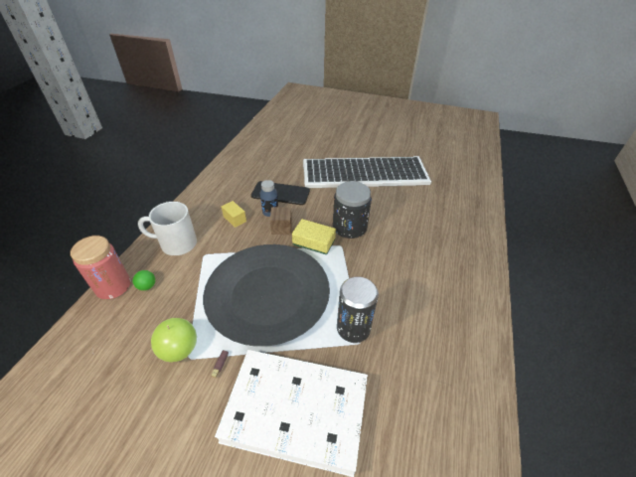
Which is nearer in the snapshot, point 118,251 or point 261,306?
point 261,306

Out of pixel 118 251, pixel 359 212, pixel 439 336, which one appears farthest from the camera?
pixel 118 251

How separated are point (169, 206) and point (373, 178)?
54.3 cm

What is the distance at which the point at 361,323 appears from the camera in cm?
63.2

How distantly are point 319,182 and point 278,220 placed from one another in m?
0.222

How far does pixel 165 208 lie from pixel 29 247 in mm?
1413

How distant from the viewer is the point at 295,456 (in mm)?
523

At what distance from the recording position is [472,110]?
4.527 feet

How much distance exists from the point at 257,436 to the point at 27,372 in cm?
43.5

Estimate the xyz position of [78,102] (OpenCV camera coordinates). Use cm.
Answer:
(-156.5, -88.4, 237.5)

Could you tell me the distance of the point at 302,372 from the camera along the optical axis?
61.2 cm

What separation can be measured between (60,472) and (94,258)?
33.6 centimetres

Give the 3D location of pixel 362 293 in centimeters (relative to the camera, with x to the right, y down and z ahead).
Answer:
(7.5, 9.3, 61.4)

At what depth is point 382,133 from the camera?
4.095 feet

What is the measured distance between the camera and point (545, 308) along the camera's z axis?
1554 millimetres

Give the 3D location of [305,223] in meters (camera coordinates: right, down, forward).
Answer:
(-0.029, -0.036, 0.863)

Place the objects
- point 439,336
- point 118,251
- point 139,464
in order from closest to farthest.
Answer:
point 139,464
point 439,336
point 118,251

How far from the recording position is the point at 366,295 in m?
0.611

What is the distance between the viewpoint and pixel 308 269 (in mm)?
792

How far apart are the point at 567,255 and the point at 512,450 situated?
60.72 inches

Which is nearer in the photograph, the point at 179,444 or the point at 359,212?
the point at 179,444

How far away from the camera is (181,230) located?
0.798 meters
